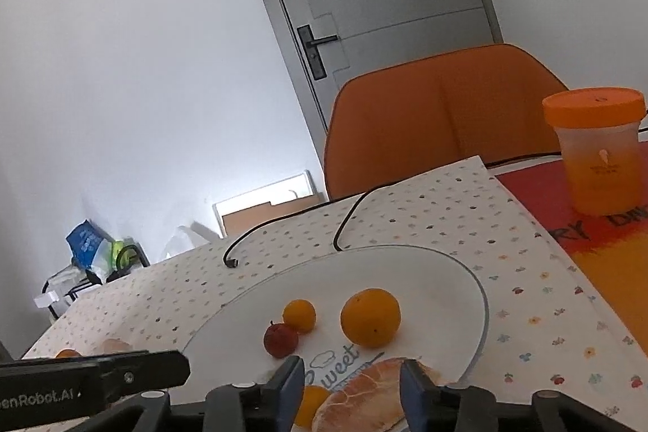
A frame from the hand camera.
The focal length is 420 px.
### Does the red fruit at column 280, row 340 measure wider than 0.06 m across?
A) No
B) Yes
A

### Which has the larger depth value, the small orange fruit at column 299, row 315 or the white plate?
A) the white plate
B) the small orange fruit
B

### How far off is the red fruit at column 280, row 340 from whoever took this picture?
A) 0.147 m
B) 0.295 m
B

